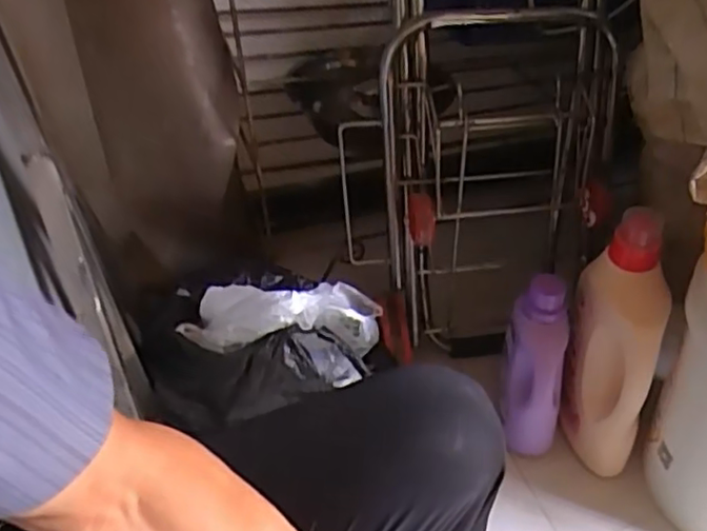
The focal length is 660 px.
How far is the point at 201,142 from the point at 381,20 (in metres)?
0.377

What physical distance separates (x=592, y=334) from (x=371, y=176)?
619mm

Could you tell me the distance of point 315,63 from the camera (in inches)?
40.28

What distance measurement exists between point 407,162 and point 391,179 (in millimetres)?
37

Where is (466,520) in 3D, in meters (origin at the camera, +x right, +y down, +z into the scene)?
(0.074, 0.165, 0.418)

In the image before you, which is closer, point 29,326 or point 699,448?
point 29,326

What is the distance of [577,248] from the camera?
3.190ft

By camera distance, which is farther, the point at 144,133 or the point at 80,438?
the point at 144,133

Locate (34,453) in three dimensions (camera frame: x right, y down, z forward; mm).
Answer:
(-126, 76, 289)

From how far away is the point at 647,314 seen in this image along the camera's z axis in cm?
73.9

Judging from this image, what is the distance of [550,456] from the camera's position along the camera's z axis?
92.7cm

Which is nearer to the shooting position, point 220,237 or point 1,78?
point 1,78

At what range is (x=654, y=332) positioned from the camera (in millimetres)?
740

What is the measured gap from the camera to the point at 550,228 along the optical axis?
112.2 cm

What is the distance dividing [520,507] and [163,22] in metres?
0.762

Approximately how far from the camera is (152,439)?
1.248 ft

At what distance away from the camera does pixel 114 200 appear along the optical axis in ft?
3.385

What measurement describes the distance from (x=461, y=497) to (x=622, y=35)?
84.0 centimetres

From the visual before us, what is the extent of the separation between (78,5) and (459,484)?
0.800 meters

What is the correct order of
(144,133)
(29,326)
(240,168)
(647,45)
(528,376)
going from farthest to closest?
(240,168)
(144,133)
(528,376)
(647,45)
(29,326)

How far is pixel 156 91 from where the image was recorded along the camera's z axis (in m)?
0.927

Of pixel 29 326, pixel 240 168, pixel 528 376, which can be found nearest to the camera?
pixel 29 326

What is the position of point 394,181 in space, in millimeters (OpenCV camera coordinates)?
(59, -114, 919)
